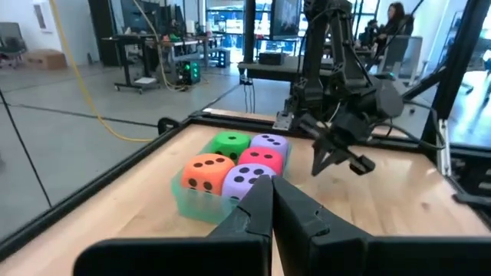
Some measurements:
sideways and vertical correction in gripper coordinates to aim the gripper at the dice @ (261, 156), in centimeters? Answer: 1.6 cm to the right and 13.7 cm down
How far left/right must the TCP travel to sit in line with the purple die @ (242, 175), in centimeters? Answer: 1.9 cm to the left
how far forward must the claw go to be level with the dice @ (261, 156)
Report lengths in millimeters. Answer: 347 mm
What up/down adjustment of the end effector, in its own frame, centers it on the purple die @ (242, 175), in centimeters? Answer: 13.6 cm down
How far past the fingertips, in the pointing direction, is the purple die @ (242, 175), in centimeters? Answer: 26.4 cm
